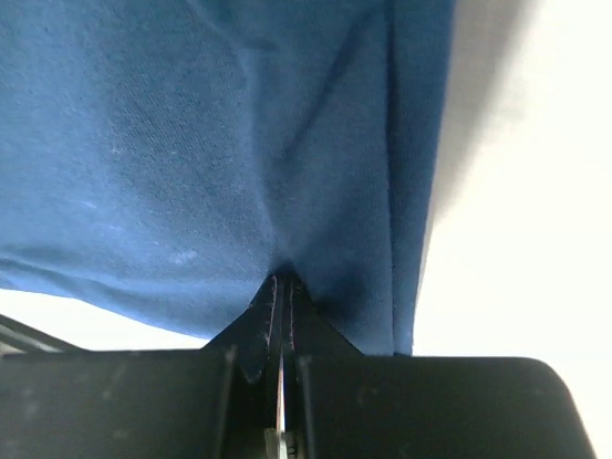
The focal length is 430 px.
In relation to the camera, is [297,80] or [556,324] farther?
[556,324]

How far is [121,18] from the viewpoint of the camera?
0.095 m

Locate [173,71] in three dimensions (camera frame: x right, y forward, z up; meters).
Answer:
(-0.032, 0.102, 0.038)

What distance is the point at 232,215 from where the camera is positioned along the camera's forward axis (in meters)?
0.128

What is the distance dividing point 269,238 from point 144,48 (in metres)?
0.060

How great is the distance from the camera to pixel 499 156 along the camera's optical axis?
9.4 centimetres

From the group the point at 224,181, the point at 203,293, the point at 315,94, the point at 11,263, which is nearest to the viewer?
the point at 315,94

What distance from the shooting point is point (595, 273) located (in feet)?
0.356

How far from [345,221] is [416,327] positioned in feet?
0.195

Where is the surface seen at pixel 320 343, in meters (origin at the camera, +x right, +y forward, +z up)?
(0.003, 0.088, -0.023)

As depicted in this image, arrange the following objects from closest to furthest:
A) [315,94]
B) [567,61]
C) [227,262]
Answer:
[567,61] → [315,94] → [227,262]

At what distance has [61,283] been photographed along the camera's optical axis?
20.9 centimetres

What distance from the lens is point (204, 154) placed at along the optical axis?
11.6 centimetres

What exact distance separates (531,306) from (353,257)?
0.053 metres

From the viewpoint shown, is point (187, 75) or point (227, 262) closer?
point (187, 75)

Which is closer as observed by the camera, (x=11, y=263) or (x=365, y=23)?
(x=365, y=23)

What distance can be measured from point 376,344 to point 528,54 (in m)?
0.096

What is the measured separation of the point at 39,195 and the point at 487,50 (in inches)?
5.98

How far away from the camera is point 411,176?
0.343 feet

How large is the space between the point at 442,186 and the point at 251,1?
5.9cm

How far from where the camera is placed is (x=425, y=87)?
0.292ft

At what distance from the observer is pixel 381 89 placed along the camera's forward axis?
0.092 m

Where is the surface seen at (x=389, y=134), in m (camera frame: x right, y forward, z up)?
(0.019, 0.099, 0.022)
